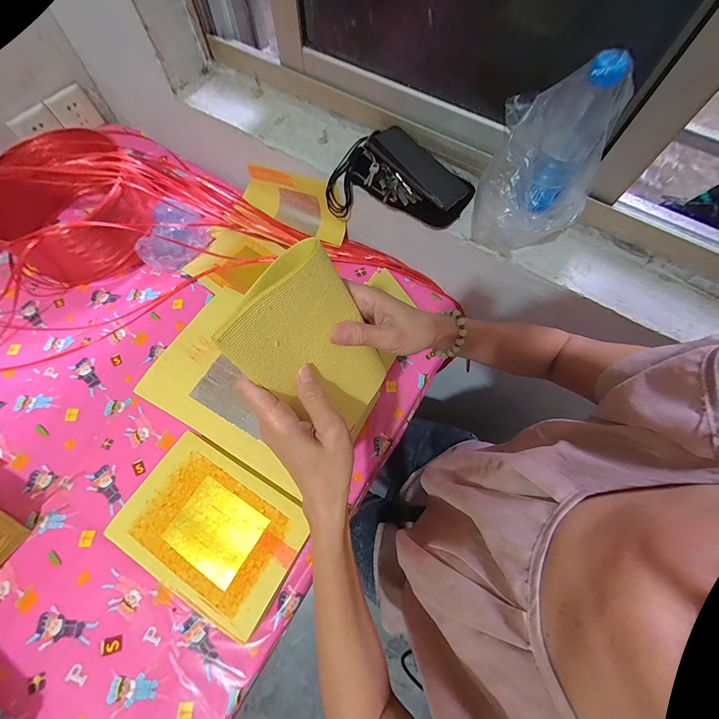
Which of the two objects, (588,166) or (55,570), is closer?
(588,166)

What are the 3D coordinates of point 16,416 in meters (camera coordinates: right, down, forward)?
(-0.560, 0.094, 0.511)

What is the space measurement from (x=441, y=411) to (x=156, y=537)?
0.896m

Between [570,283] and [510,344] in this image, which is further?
[570,283]

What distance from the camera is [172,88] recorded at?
618mm

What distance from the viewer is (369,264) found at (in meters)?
0.621

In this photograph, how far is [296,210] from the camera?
25.68 inches

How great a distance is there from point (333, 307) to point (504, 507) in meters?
0.216

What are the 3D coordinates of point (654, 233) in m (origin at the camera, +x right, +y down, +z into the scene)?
(0.403, -0.173, 0.428)

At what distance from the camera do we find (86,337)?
1.867 feet

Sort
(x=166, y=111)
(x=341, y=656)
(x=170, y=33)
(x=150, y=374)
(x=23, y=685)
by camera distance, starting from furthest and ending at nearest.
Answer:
(x=166, y=111) > (x=170, y=33) > (x=23, y=685) > (x=150, y=374) > (x=341, y=656)

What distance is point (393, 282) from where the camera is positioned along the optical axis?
1.733 feet

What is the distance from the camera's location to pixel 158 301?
0.605 m

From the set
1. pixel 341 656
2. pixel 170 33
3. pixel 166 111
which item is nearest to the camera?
pixel 341 656

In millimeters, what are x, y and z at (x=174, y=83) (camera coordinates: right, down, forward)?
(-366, -544, 619)

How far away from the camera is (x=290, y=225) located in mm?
677

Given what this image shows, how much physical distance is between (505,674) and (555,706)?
0.035 m

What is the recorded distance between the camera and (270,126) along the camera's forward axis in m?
0.588

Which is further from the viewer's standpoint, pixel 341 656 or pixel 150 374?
pixel 150 374

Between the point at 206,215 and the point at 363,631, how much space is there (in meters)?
0.698

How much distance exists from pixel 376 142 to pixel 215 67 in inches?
15.53

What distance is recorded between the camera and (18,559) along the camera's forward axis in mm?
437

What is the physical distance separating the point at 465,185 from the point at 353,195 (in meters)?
0.192
